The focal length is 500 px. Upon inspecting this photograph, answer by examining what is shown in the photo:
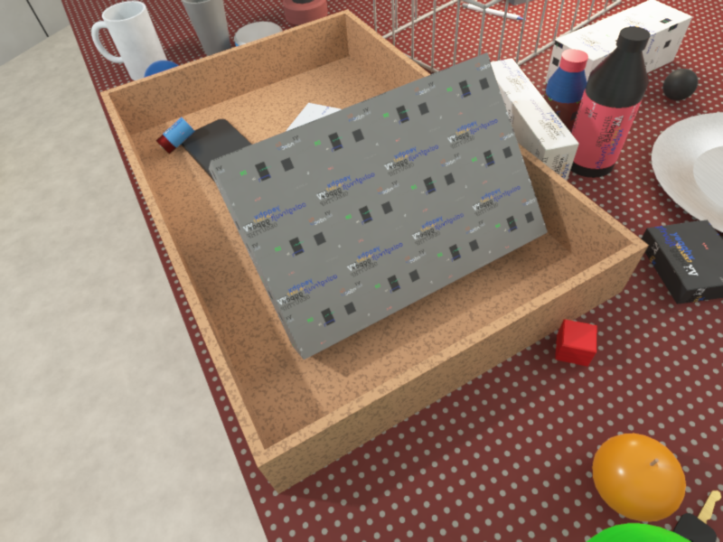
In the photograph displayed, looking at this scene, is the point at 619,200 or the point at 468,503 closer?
the point at 468,503

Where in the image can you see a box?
[380,202]

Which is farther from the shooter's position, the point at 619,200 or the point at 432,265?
the point at 619,200

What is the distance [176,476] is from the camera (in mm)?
1196

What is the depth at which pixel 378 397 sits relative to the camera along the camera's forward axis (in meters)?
0.40

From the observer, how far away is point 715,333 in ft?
1.62

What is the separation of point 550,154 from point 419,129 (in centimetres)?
16.6

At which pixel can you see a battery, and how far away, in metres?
(174,135), 0.710 metres

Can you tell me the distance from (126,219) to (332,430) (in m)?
1.61

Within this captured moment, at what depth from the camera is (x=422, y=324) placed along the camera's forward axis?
522mm

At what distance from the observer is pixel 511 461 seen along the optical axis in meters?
0.43

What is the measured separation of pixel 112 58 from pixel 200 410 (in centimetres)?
84.5

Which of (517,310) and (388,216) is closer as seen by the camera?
(517,310)

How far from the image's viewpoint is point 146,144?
747 mm

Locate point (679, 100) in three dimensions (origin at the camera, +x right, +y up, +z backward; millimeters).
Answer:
(458, 246, -725)

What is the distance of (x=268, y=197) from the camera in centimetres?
44.3

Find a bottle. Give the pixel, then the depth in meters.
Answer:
(610, 104), 0.560 meters

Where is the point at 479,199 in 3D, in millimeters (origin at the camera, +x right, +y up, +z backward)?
(120, 73, -509)

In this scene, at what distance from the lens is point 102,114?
2.17 m

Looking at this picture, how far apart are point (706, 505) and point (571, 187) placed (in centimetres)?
30.8
